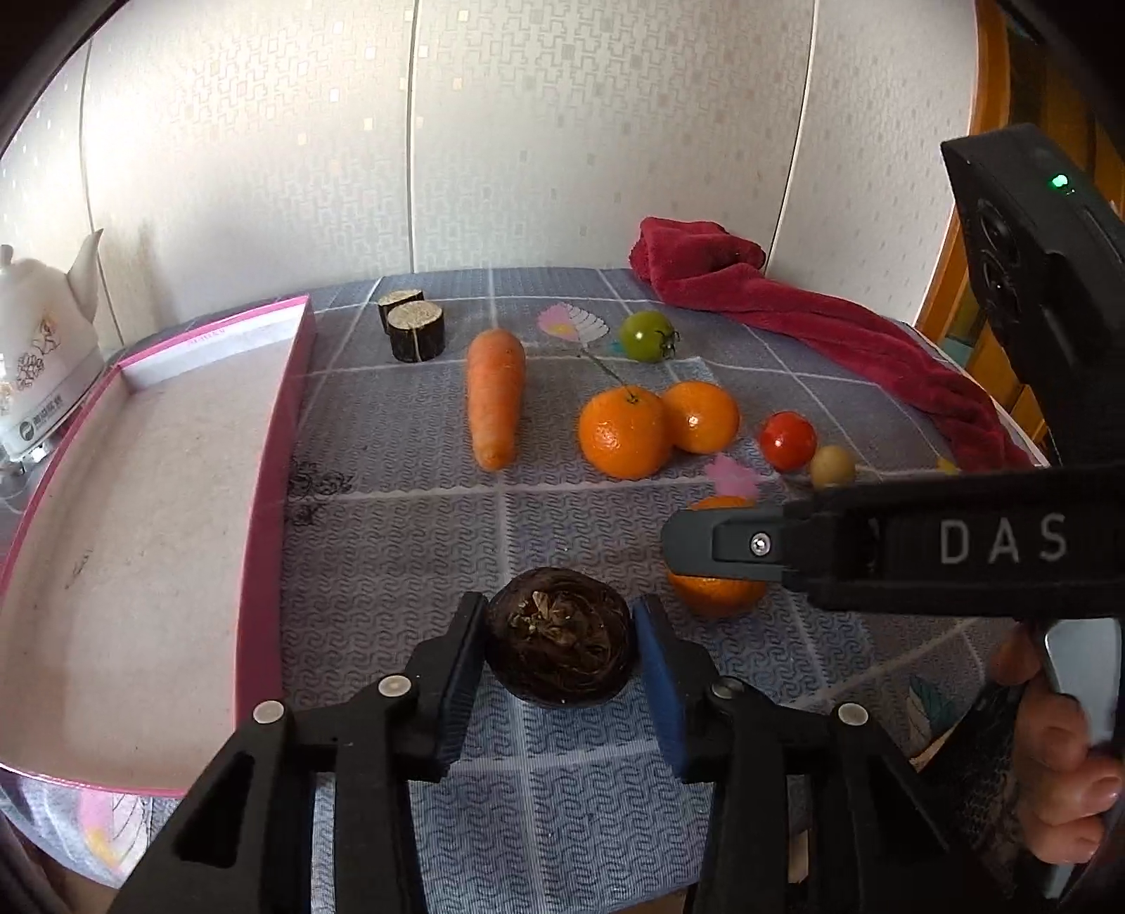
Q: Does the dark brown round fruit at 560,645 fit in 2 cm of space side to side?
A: No
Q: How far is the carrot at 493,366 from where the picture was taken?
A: 19.2 cm
